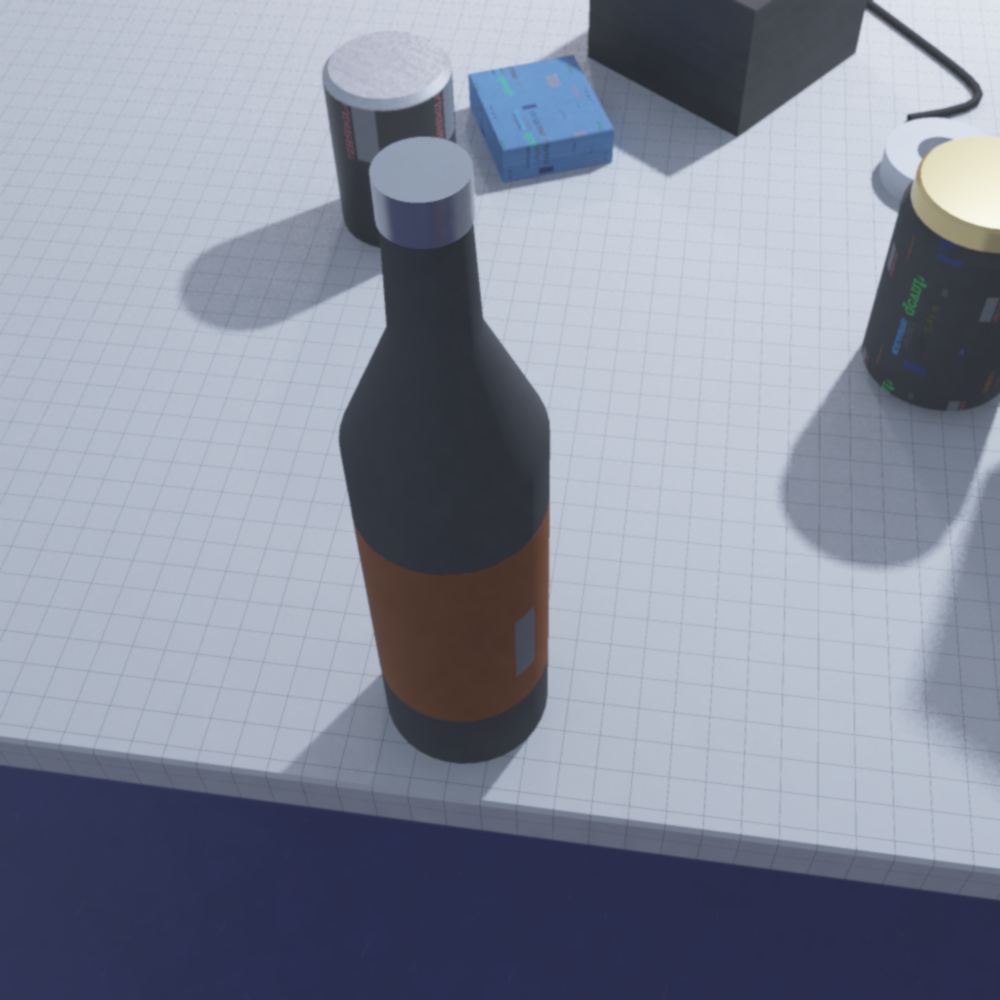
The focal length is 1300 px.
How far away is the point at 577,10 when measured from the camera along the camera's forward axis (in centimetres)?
96.3

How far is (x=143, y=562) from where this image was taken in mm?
663

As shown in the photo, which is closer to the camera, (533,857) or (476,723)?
(476,723)

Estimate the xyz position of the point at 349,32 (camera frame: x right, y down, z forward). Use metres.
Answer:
(-0.110, -0.342, 0.952)

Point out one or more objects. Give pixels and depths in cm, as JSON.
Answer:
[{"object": "box", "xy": [540, 118], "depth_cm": 84.0}]

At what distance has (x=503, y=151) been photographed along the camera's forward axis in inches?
32.33

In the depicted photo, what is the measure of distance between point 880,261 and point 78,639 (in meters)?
0.508

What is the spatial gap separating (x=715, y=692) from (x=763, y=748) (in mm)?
35

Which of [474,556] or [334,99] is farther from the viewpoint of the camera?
[334,99]

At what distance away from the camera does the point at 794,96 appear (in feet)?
2.919

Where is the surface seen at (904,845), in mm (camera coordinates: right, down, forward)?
(174, 149, 561)

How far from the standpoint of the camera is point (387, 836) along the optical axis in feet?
4.868

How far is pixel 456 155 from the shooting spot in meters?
0.379

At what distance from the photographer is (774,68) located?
2.782 ft

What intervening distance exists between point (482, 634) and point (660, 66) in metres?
0.520

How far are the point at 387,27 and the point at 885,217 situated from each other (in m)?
0.392

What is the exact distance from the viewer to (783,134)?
866mm

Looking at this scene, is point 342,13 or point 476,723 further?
point 342,13
